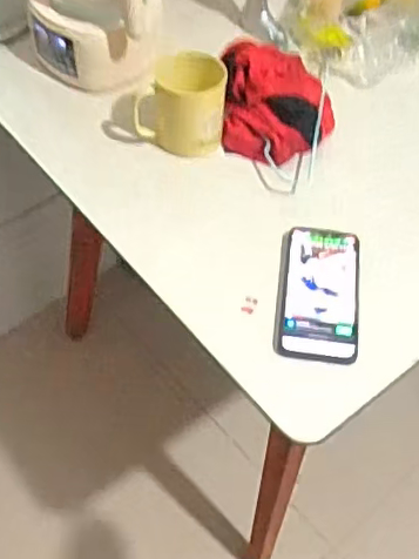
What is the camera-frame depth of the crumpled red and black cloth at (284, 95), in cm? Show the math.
Opposite edges: (275, 47), (275, 165)
True size across the line of sight ≈ 15.5 cm
Size in pixels = 165 - 47 = 118 px
Focal length ≈ 690 px
Depth = focal length × true size / size in pixels = 690 × 15.5 / 118 = 90.6 cm
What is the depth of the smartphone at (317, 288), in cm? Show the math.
Opposite edges: (323, 229), (314, 361)
True size across the line of sight ≈ 14.5 cm
Size in pixels = √((323 - 314)² + (361 - 229)²) = 132 px
Depth = focal length × true size / size in pixels = 690 × 14.5 / 132 = 75.8 cm
